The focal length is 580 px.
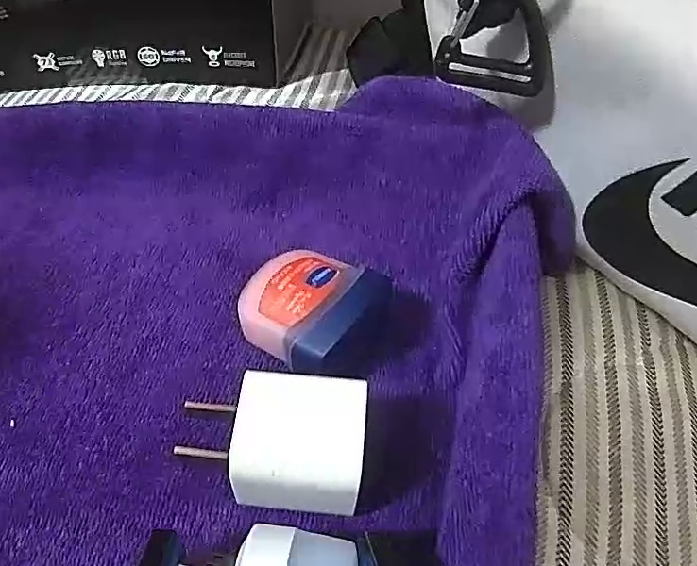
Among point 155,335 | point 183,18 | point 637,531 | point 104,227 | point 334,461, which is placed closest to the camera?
point 334,461

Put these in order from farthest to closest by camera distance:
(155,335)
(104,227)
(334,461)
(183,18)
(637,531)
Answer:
(183,18), (104,227), (155,335), (637,531), (334,461)

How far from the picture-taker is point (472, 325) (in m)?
0.15

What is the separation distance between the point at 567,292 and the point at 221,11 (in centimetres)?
19.4

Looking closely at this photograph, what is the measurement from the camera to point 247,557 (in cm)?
10.1

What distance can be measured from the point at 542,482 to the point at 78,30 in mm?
290

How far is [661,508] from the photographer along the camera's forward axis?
0.14m

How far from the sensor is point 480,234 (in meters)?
0.16

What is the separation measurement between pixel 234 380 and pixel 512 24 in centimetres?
13.0

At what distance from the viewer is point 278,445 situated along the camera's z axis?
11.7 cm

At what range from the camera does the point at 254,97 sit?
0.899ft

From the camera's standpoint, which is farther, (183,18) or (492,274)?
(183,18)

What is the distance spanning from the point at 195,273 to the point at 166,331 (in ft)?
0.08

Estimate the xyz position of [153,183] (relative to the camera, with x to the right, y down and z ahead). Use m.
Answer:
(-0.069, -0.038, 0.201)

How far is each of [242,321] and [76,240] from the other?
8.3cm

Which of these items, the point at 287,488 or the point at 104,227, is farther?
the point at 104,227

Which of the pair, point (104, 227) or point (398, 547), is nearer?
point (398, 547)

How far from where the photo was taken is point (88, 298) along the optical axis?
0.17 metres

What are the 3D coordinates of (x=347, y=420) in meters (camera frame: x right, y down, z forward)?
(0.000, 0.029, 0.121)

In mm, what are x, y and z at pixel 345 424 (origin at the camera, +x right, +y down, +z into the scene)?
(0, 30, 120)

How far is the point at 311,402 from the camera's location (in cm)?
12.3

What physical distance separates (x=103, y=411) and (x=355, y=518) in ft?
0.25

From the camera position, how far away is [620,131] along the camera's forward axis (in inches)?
5.88
